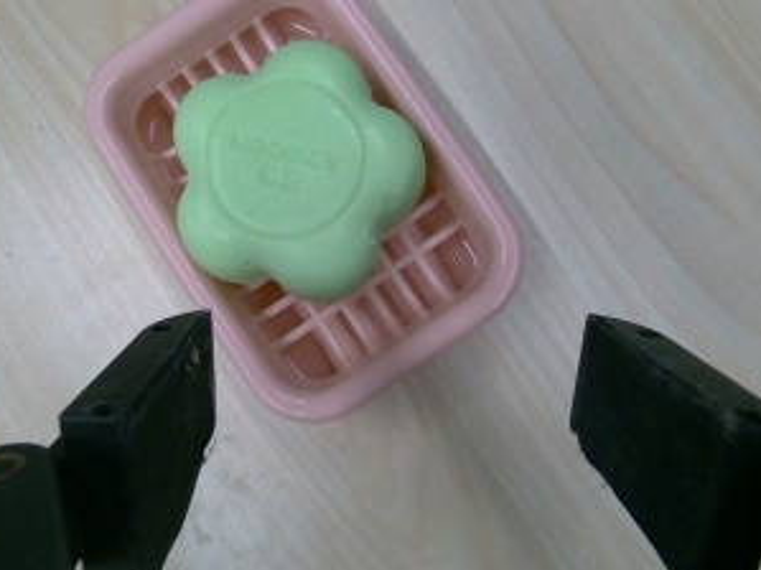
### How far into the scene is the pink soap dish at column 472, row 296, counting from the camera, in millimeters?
Maybe 148 mm.

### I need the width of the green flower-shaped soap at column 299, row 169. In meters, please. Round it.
0.06 m, roughly.

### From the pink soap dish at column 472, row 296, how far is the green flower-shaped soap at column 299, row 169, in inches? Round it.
Best guess: 2 in.

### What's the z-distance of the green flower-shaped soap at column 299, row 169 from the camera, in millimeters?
I'd estimate 131 mm.

